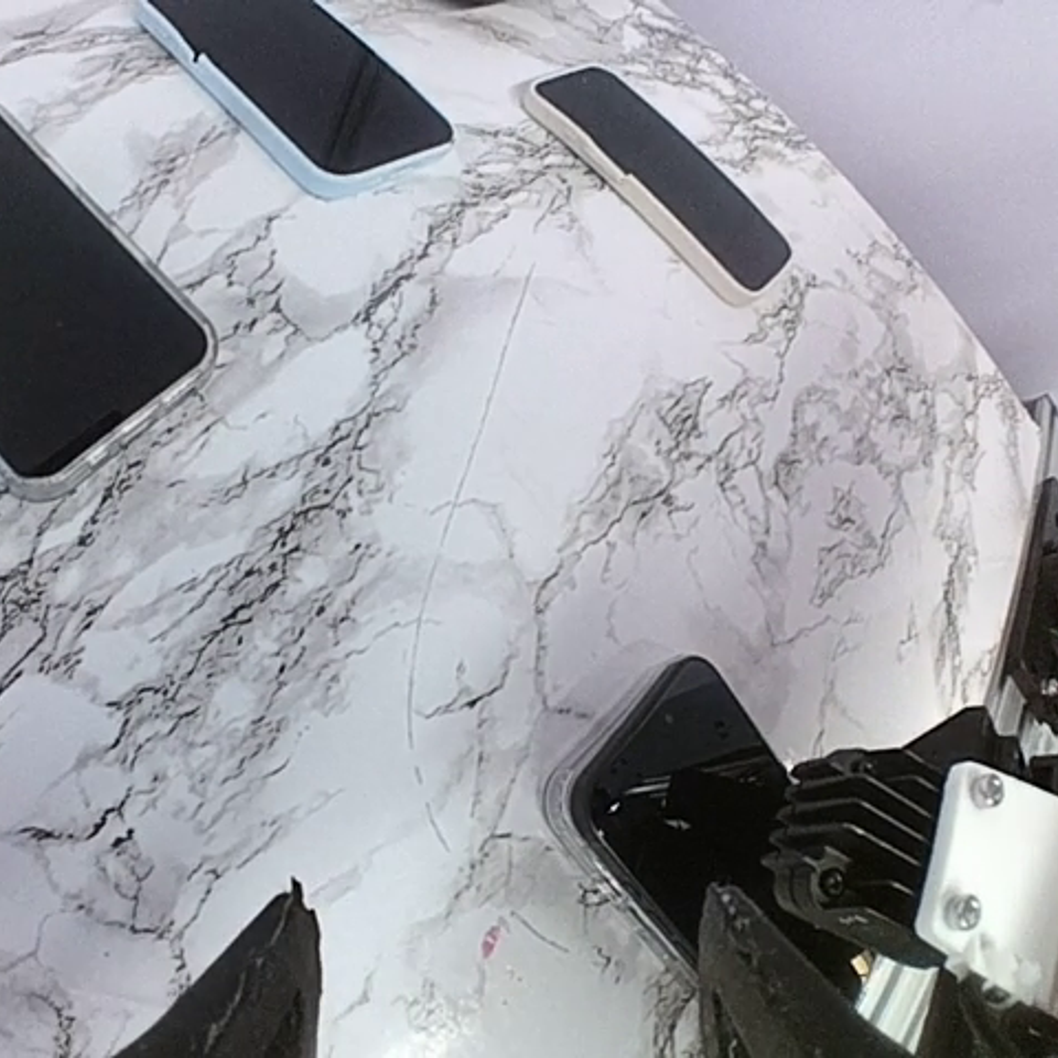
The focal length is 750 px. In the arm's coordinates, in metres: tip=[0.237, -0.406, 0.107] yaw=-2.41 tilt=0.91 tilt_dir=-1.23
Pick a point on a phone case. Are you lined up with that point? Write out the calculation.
Phone case: at (58, 483)
Spot straight below the gripper: (343, 883)
Gap right in the picture ≈ -0.086 m
Gap up in the picture ≈ 0.095 m
Picture right, in the arm's axes = (cos(yaw), sin(yaw)) = (cos(-2.41), sin(-2.41)) = (-0.744, -0.668)
Picture up, in the arm's axes = (-sin(yaw), cos(yaw)) = (0.668, -0.744)
Move = gap right × picture right + gap up × picture up = -0.086 × (-0.744, -0.668) + 0.095 × (0.668, -0.744) = (0.127, -0.013) m
Target = tip + move = (0.237, -0.406) + (0.127, -0.013) = (0.364, -0.419) m
Length of the move = √(0.127² + (-0.013)²) = 0.128 m
Lined up (within 0.02 m)? 0.128 ≥ 0.02, so no
